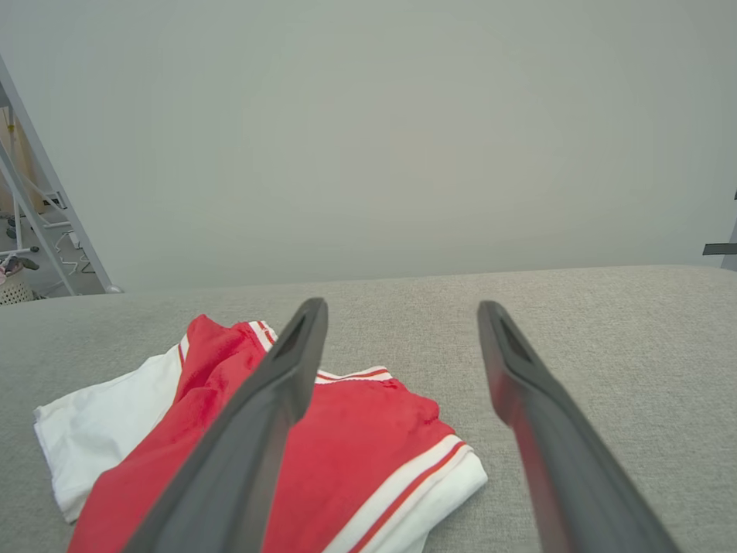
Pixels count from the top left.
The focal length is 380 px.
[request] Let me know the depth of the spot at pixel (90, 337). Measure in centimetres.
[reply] Somewhere near 41.6 cm.
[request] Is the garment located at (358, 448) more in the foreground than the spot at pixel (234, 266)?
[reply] Yes
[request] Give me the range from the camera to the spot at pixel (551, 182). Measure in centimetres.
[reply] The spot at pixel (551, 182) sits about 56.5 cm away.
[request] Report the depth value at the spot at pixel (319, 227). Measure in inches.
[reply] 26.7 in from the camera.
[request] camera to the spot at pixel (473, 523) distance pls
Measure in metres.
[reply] About 0.193 m.
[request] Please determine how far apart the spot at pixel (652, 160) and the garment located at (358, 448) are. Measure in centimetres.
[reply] roughly 58.6 cm
